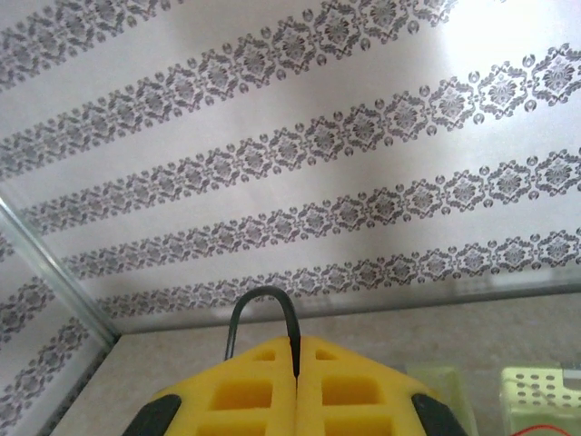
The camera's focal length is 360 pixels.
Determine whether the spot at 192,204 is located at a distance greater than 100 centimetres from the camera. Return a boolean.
False

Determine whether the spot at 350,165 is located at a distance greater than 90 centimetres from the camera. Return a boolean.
False

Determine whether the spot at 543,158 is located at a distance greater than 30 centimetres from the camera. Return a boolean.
True

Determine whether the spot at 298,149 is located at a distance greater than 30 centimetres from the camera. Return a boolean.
True

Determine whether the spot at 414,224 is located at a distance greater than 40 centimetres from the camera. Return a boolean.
True

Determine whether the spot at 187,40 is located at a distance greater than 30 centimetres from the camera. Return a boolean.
True

